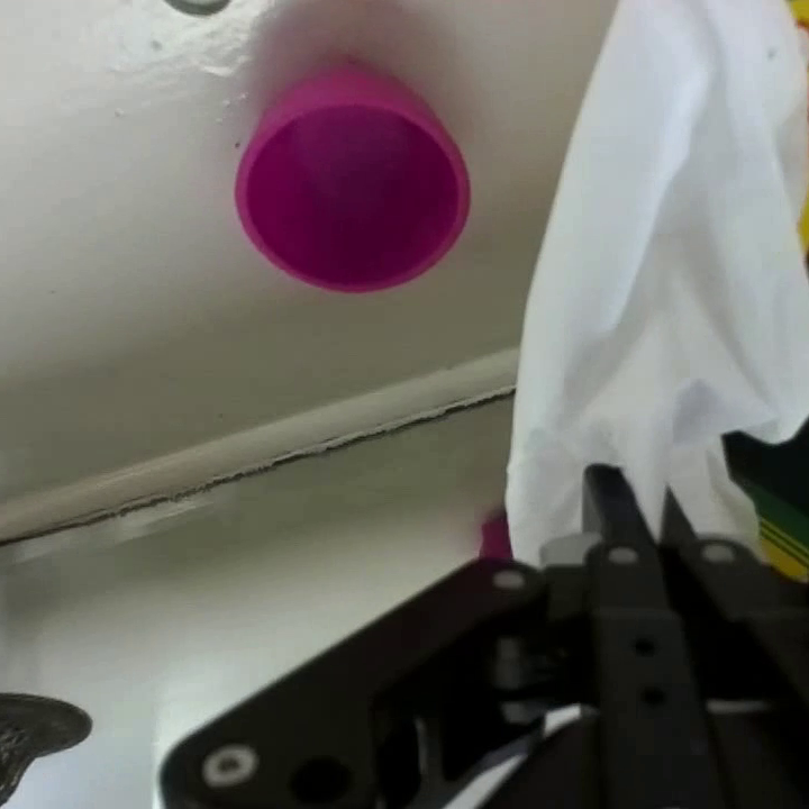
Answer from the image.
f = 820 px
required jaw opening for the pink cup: 6 cm.
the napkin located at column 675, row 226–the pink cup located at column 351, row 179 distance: 12 cm.
